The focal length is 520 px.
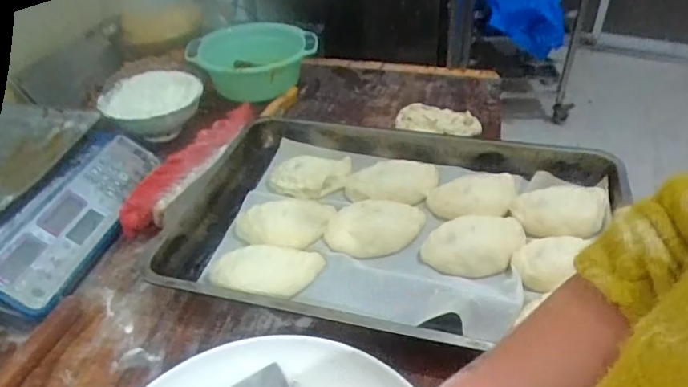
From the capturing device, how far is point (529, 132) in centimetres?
220.2

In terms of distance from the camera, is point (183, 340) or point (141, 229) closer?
point (183, 340)

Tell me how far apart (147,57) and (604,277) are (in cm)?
92.9

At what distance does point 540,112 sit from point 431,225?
1.56 m

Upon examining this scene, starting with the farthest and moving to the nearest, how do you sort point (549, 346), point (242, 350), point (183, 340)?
1. point (183, 340)
2. point (242, 350)
3. point (549, 346)

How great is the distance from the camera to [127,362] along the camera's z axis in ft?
1.88

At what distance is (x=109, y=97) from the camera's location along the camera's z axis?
0.91 meters

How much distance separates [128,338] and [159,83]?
0.47 m

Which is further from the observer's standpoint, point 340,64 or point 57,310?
point 340,64

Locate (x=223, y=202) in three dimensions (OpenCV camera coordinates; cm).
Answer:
(-17.4, 1.3, 75.2)

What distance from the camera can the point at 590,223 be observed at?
70.2 cm

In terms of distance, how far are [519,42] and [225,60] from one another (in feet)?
4.79

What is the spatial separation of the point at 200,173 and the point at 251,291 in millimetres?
237

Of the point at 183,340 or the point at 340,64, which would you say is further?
the point at 340,64

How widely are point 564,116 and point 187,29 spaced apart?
1880 millimetres

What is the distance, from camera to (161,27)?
1.01m

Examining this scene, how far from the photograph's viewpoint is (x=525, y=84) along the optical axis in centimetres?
207.1

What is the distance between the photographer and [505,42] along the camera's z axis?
204.7cm

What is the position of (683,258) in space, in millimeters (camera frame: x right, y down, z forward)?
(176, 34, 270)

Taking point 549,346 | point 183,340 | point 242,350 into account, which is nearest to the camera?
point 549,346

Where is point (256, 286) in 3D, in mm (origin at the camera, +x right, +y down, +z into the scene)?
(-103, 109, 616)

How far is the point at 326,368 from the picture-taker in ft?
1.75

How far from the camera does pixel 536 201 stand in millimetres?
718
